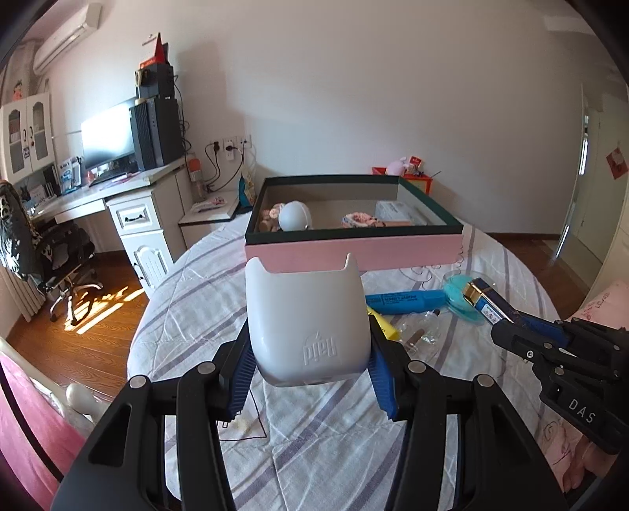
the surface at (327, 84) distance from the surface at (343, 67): 0.153 m.
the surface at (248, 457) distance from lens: 0.120 m.
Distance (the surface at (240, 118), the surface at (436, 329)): 1.444 m.
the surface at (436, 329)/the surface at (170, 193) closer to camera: The surface at (436, 329).
